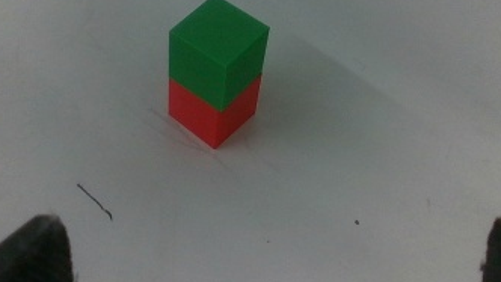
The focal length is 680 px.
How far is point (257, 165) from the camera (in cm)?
52.3
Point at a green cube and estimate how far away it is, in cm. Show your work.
Location: (219, 36)
Edge pixels: (178, 23), (256, 77)
Apparent size = sqrt((256 - 178)^2 + (77 - 23)^2) = 95 px
True size ≈ 7.1 cm
Depth = focal length * true size / apparent size = 680 * 7.1 / 95 = 50.8 cm
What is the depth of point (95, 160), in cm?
51.1
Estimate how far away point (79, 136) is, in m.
0.52
